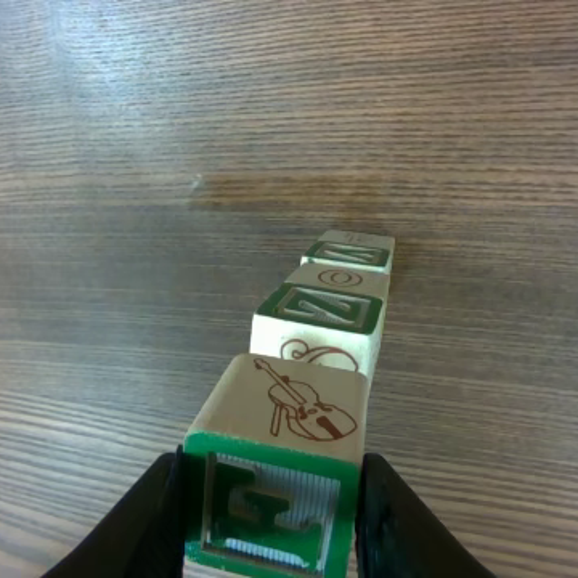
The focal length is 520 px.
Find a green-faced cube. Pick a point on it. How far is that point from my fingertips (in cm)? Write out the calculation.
Where the fingertips would meet: at (271, 478), depth ≈ 9.5 cm
Green-faced cube: at (275, 432), depth ≈ 8.9 cm
Ahead = object depth - fingertip depth = 8.9 - 9.5 = -0.6 cm
Right of the fingertips ≈ 0.1 cm
Down from the fingertips ≈ -1.0 cm
Total distance = √(ahead² + right² + down²) = √((-0.6)² + 0.1² + (-1.0)²) = 1.2 cm
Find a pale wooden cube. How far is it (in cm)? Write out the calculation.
Position in the image: (318, 320)
Edge pixels: (265, 301), (383, 327)
Size in pixels = √((383 - 265)² + (327 - 301)²) = 121 px
Real size ≈ 3.2 cm
Distance from the camera = focal length × real size / size in pixels = 520 × 3.2 / 121 = 13.8 cm
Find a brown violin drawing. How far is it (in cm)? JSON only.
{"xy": [318, 419], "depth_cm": 9.3}
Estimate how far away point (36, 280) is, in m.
0.298
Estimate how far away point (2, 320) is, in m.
0.314
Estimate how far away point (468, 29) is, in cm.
20.4
